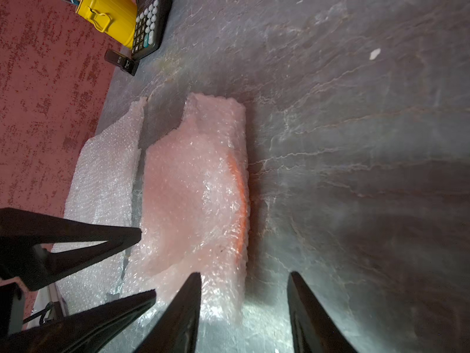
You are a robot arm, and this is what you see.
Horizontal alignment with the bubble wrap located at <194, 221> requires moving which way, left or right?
left
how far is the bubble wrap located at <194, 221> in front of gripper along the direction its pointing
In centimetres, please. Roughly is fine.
7 centimetres
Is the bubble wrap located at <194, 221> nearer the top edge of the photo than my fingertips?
yes
